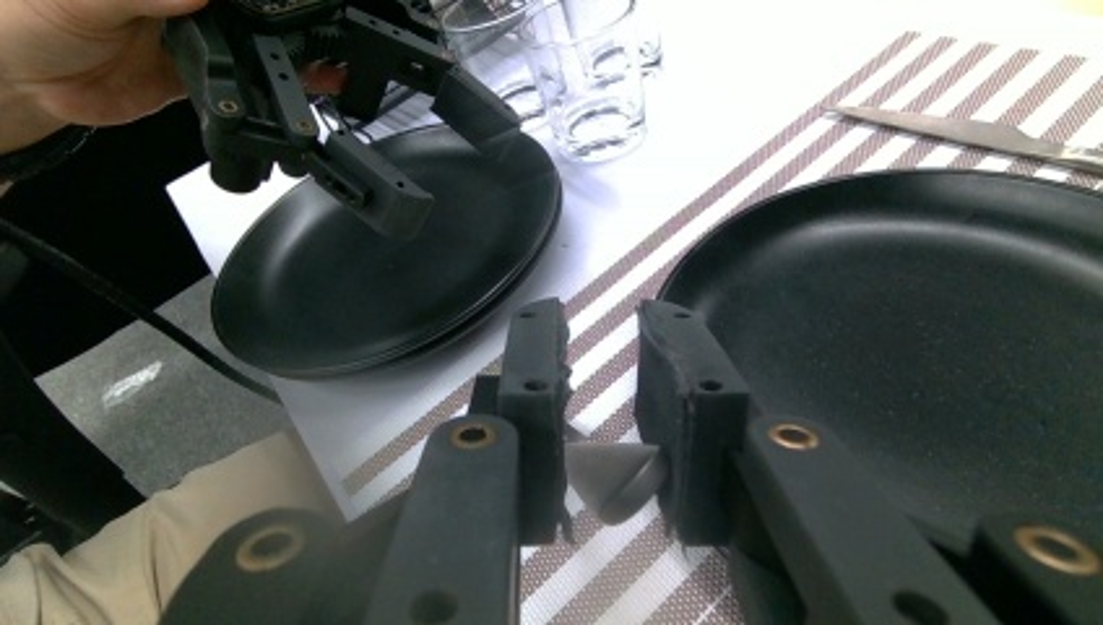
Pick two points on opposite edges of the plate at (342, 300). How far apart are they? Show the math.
True size ≈ 20.2 cm
Edges: (224, 342), (552, 167)
Size in the image = √((552 − 224)² + (342 − 167)²) = 372 px
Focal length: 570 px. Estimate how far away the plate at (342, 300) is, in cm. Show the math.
Distance = focal length × true size ÷ size in the image = 570 × 20.2 ÷ 372 = 31.0 cm
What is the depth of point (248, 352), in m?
0.288
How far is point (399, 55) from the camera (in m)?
0.243
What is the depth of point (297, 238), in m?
0.371
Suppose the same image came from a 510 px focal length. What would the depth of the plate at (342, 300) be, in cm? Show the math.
Distance = focal length × true size ÷ size in the image = 510 × 20.2 ÷ 372 = 27.7 cm
